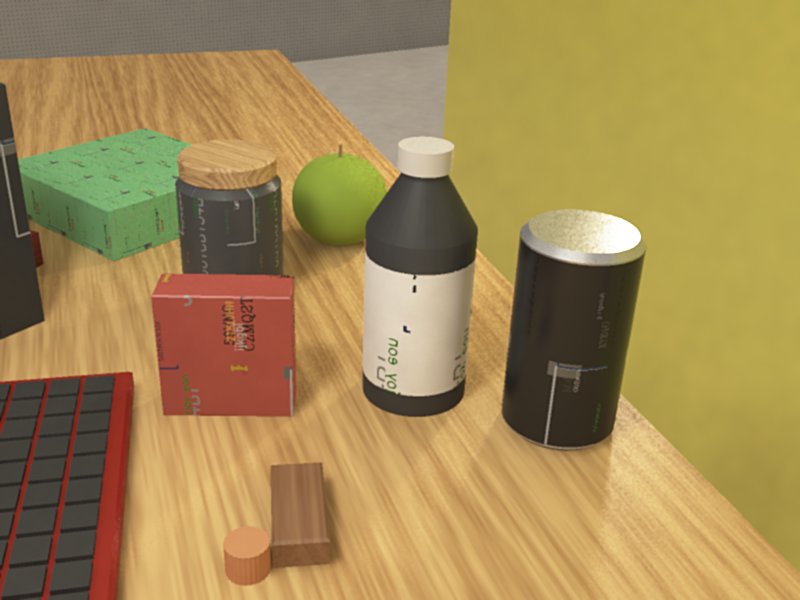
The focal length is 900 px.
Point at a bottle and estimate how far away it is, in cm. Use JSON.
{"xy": [418, 286], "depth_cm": 48.9}
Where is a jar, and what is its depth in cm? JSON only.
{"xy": [229, 209], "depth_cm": 58.1}
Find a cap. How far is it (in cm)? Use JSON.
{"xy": [247, 555], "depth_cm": 40.1}
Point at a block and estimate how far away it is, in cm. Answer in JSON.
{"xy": [299, 515], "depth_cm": 42.5}
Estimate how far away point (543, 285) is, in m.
0.462
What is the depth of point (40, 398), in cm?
50.5
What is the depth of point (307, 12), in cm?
415.3
